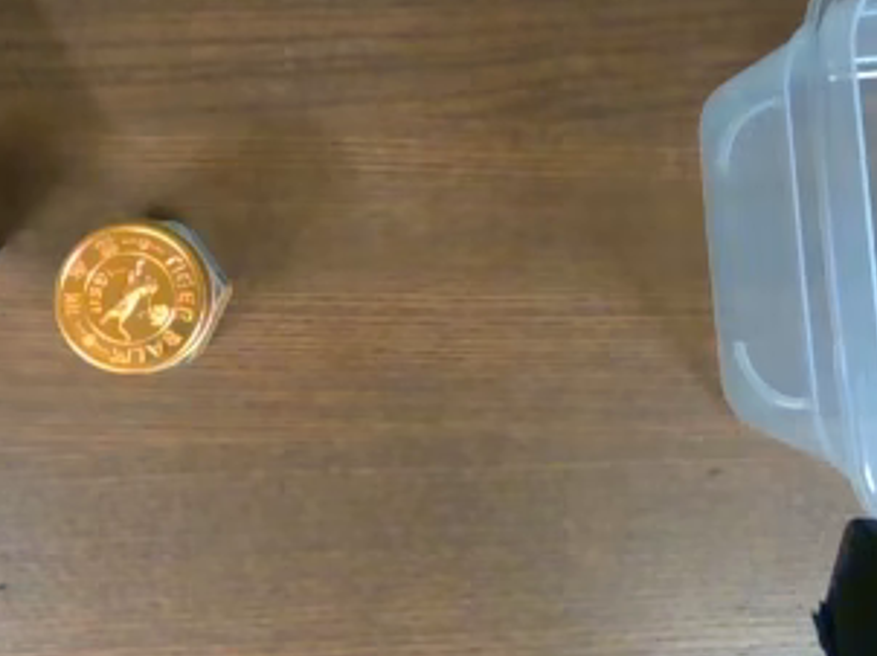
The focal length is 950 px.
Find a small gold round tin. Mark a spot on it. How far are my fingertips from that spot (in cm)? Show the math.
Where the fingertips would meet: pixel (372, 578), depth ≈ 9.5 cm
Small gold round tin: pixel (140, 294), depth ≈ 23.7 cm
Forward = object depth - fingertip depth = 23.7 - 9.5 = 14.2 cm
Right of the fingertips ≈ -6.0 cm
Down from the fingertips ≈ -2.1 cm
Straight-line distance = √(forward² + right² + down²) = √(14.2² + (-6.0)² + (-2.1)²) = 15.6 cm
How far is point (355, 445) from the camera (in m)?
0.29
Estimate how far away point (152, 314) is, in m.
0.24
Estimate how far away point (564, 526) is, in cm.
29.5
